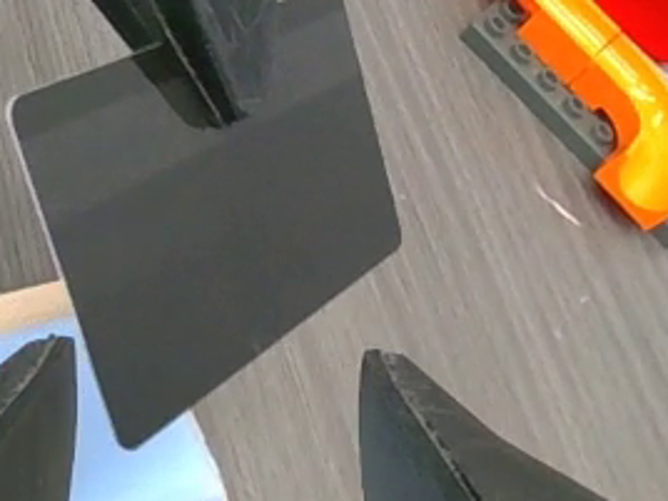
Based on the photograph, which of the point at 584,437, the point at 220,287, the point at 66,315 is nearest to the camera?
the point at 220,287

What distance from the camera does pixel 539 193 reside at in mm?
447

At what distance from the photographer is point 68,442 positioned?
14.6 centimetres

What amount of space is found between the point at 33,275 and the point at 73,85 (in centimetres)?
16.7

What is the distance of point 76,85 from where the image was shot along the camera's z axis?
150mm

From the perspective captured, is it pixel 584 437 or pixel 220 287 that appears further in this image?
pixel 584 437

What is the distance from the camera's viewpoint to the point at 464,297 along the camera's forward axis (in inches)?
15.57

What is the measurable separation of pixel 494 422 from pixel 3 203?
180 millimetres

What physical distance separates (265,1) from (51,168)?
4.9 centimetres

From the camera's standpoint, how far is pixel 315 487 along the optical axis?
1.061ft

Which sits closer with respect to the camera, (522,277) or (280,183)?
(280,183)

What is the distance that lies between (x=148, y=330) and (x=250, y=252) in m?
0.026

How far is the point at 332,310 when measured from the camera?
1.179ft

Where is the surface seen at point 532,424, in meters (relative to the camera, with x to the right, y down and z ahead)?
(0.068, 0.061, 0.383)

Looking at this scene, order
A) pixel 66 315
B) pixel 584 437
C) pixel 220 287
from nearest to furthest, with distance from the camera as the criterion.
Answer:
pixel 220 287, pixel 66 315, pixel 584 437

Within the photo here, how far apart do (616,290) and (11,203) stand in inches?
9.71

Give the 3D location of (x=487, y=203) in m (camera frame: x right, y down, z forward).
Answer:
(0.058, -0.018, 0.426)

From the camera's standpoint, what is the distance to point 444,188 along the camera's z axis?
0.418 m

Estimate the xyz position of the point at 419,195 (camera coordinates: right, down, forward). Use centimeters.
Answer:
(3.1, -2.1, 40.9)

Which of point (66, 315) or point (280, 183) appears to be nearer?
point (280, 183)

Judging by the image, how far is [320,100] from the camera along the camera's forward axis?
19.6 cm

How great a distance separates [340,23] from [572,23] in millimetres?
291

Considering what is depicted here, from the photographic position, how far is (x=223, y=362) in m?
0.173
